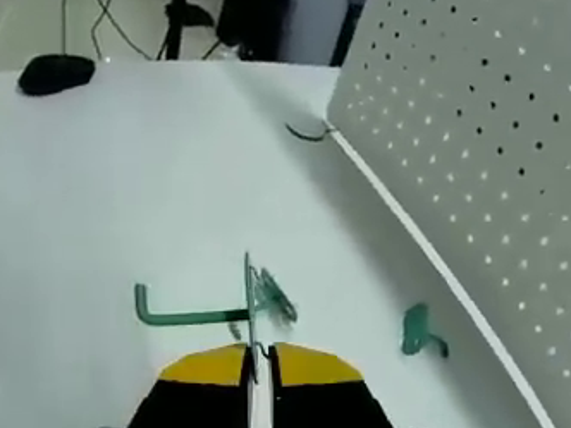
1. In this photo, does the spot at [389, 119] lie less than 50cm from the point the shot was taken from?
A. No
B. Yes
B
2. What's nearer the camera in this picture, the spot at [227, 21] or the spot at [437, 134]?
A. the spot at [437, 134]
B. the spot at [227, 21]
A
3. How distant is the spot at [26, 411] from the spot at [356, 289]?
A. 13.6cm
B. 25.2cm
B
4. Find the depth of the spot at [356, 289].
A. 28.6cm
B. 15.4cm
C. 8.3cm
A
5. Need to know the nearer one: the spot at [26, 411] or the spot at [2, 16].
A. the spot at [2, 16]
B. the spot at [26, 411]
B
6. How far is the spot at [389, 119] away from the spot at [437, 134]?
A. 11.8cm
B. 3.6cm
C. 2.0cm
D. 6.5cm
D
7. How much distance separates the camera from the spot at [282, 105]?
A. 101.2cm
B. 46.3cm
B
